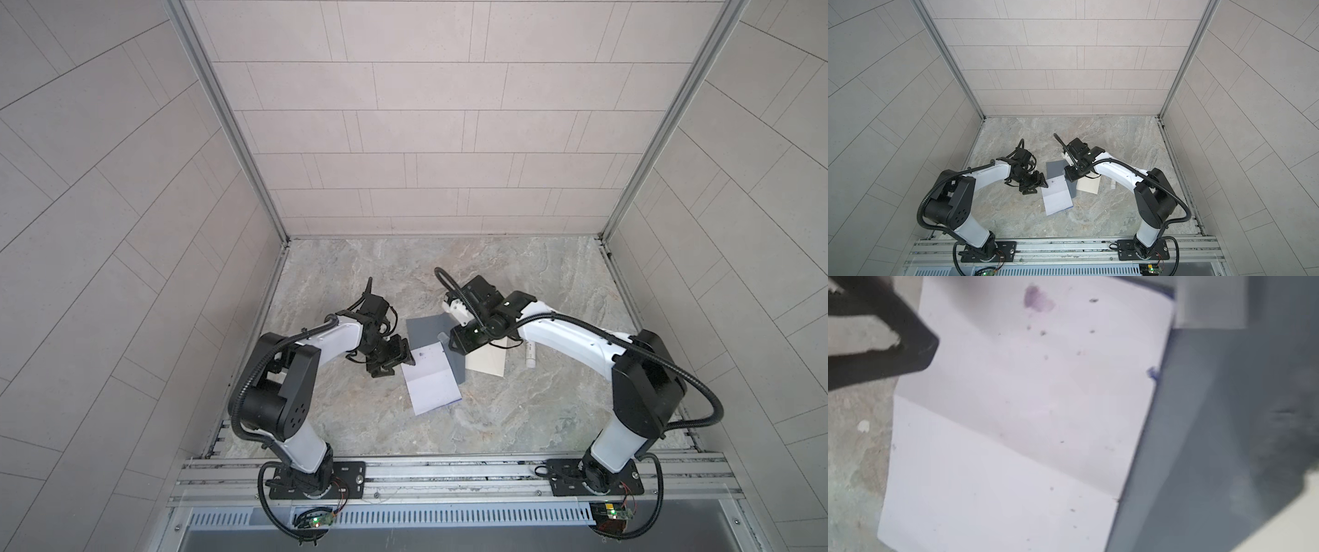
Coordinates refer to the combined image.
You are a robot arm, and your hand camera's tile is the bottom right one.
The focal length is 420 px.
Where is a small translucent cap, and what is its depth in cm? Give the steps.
Position in the image: (1211, 290)
Edge pixels: (1175, 291), (1248, 291)
Size in the image = 1248 - 1175 = 73 px
Real size: about 2.8 cm
Depth = focal length * real size / size in the image = 420 * 2.8 / 73 = 16.1 cm
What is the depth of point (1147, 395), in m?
0.181
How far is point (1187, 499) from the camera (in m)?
0.180
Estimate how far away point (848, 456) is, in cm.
24.3
